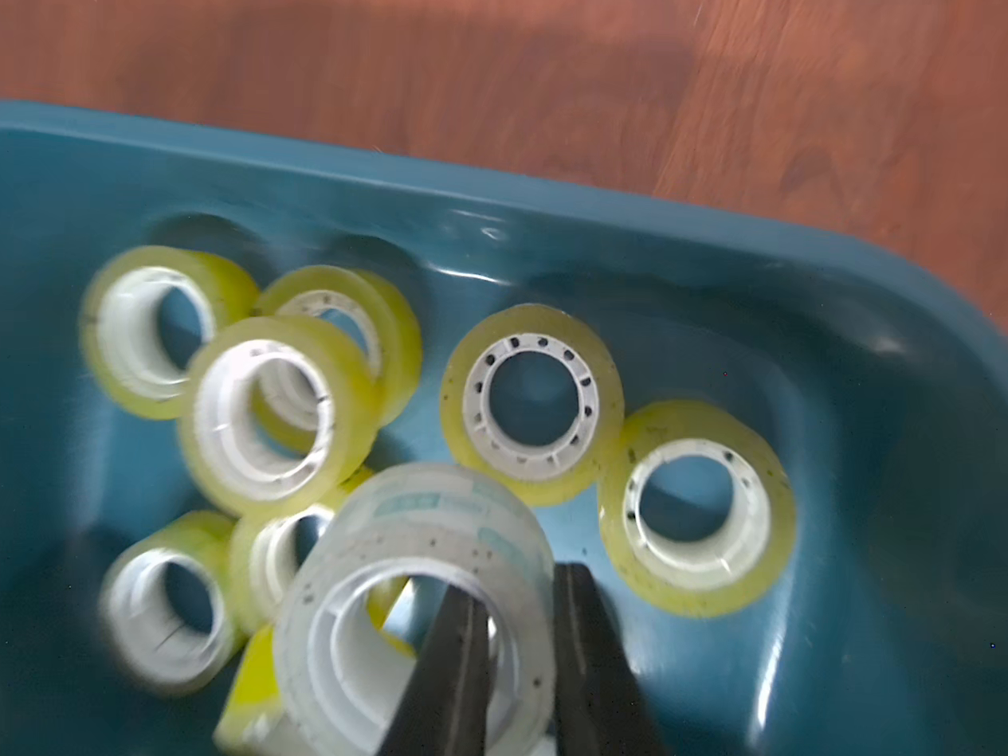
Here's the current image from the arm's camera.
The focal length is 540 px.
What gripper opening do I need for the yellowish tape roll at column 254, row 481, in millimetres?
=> 49 mm.
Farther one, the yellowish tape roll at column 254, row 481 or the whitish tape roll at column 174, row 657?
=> The whitish tape roll.
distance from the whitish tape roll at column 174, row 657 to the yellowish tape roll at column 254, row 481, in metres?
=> 0.07 m.
